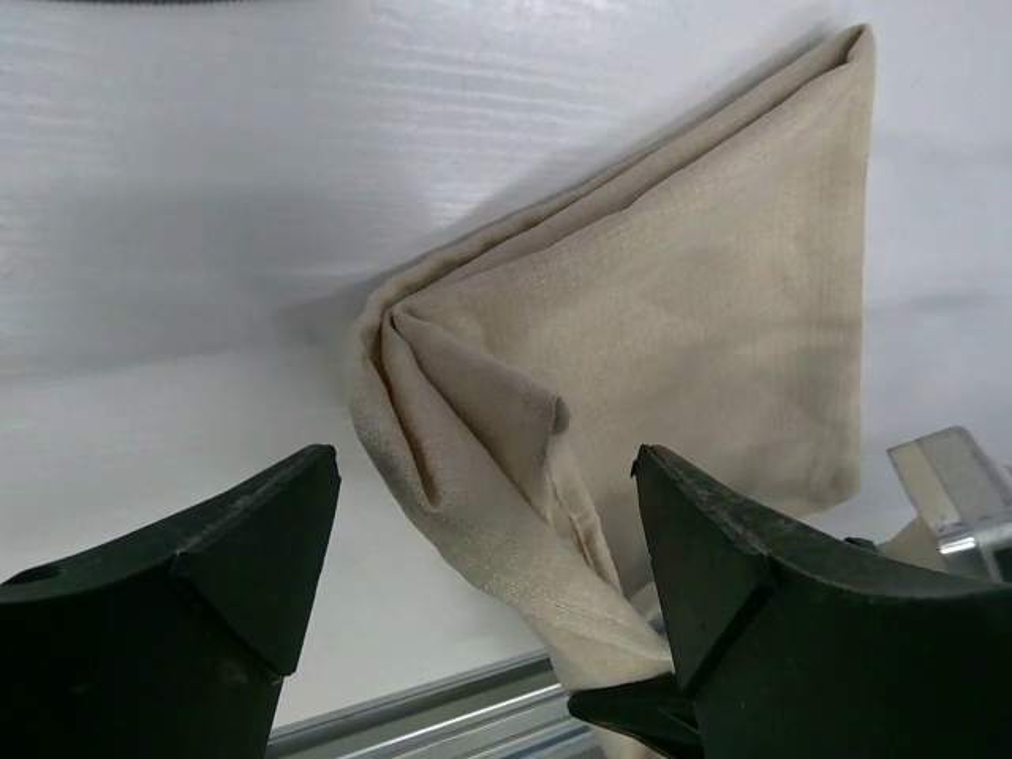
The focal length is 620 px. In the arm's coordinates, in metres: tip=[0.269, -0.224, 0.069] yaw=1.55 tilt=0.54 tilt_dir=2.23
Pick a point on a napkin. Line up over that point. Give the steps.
Napkin: pixel (712, 301)
Where the gripper would land: (451, 406)
Offset right in the image ≈ 0.119 m
Offset up in the image ≈ -0.006 m (as if seen from straight overhead; perspective puts the point's pixel above the landing spot)
Image right, in the arm's axes = (cos(yaw), sin(yaw)) = (cos(1.55), sin(1.55)) = (0.021, 1.000)
Image up, in the arm's axes = (-sin(yaw), cos(yaw)) = (-1.000, 0.021)
Move = offset right * image right + offset up * image up = 0.119 * (0.021, 1.000) + (-0.006) * (-1.000, 0.021) = (0.008, 0.119) m
Goal = tip + move = (0.269, -0.224) + (0.008, 0.119) = (0.277, -0.105) m
Length of the move = sqrt(0.008^2 + 0.119^2) = 0.119 m
Lined up already (within 0.02 m)? 0.119 >= 0.02, so no
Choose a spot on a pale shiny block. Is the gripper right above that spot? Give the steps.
Pale shiny block: pixel (949, 483)
Where the gripper would land: (451, 406)
Offset right in the image ≈ 0.131 m
Offset up in the image ≈ -0.027 m
Image right, in the arm's axes = (cos(yaw), sin(yaw)) = (cos(1.55), sin(1.55)) = (0.021, 1.000)
Image up, in the arm's axes = (-sin(yaw), cos(yaw)) = (-1.000, 0.021)
Move = offset right * image right + offset up * image up = 0.131 * (0.021, 1.000) + (-0.027) * (-1.000, 0.021) = (0.030, 0.130) m
Goal = tip + move = (0.269, -0.224) + (0.030, 0.130) = (0.299, -0.094) m
Length of the move = sqrt(0.030^2 + 0.130^2) = 0.133 m
Lined up (within 0.02 m)? 0.133 >= 0.02, so no
